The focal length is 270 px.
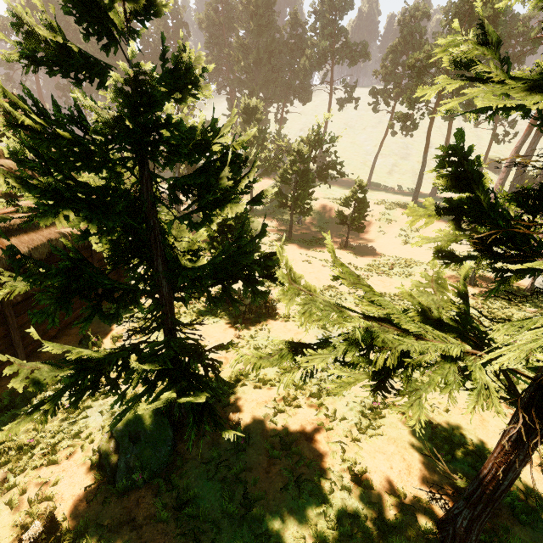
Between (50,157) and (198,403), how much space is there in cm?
391

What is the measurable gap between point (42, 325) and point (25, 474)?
16.3 feet

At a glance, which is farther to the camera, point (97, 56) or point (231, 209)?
point (97, 56)

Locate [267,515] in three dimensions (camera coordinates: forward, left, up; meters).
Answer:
(5.05, 0.07, -4.54)

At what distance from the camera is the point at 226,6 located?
4706cm

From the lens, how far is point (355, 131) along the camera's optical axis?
72.9 metres

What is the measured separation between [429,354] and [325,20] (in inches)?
2055

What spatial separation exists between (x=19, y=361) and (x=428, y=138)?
3797 centimetres

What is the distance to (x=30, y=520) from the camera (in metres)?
4.47

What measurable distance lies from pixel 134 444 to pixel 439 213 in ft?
24.6

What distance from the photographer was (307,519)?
197 inches

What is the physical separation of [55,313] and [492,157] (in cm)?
7620

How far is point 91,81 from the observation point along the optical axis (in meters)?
3.82

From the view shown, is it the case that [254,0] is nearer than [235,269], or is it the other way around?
[235,269]

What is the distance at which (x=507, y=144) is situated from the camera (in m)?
71.9

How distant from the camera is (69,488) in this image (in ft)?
17.5

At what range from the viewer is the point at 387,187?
160 feet

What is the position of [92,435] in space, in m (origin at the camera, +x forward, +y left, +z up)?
(6.32, 4.18, -3.82)

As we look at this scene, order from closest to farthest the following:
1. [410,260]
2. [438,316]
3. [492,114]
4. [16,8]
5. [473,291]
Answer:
[16,8] → [492,114] → [438,316] → [473,291] → [410,260]

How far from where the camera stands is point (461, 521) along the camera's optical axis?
4.45 meters

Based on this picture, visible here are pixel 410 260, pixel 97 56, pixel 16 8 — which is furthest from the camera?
pixel 97 56

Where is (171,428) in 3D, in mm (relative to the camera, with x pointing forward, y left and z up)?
(6234, 2289, -3614)

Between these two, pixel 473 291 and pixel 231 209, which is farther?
pixel 473 291
